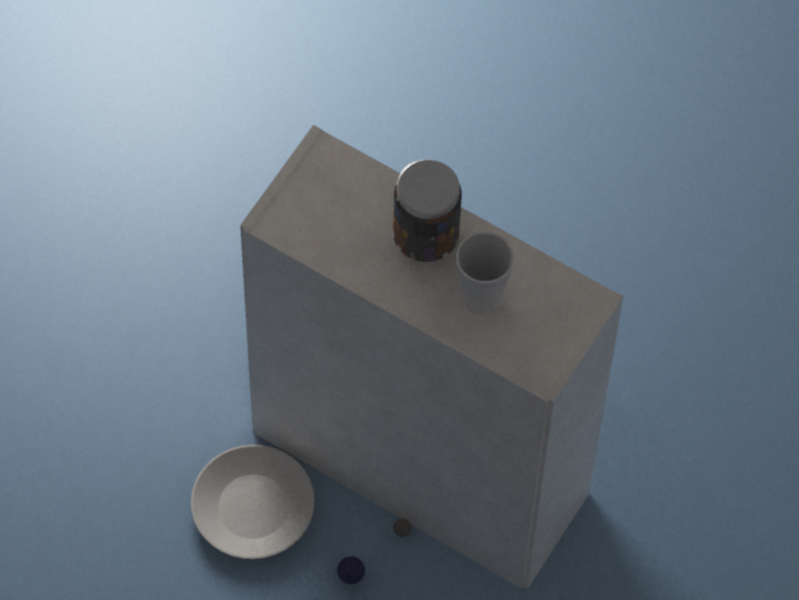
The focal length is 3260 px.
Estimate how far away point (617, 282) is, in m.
4.834
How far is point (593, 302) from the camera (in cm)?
410.6
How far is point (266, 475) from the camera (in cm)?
468.2
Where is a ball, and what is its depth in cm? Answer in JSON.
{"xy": [350, 570], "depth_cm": 458.4}
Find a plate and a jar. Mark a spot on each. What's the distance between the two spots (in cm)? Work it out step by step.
Plate: at (252, 501), depth ≈ 466.5 cm
Jar: at (427, 211), depth ≈ 401.4 cm
Difference in the image plane ≈ 46.7 cm
Depth difference = 466.5 − 401.4 = 65.1 cm
Distance = √(difference in the image plane² + depth difference²) = √(46.7² + 65.1²) = 80.1 cm
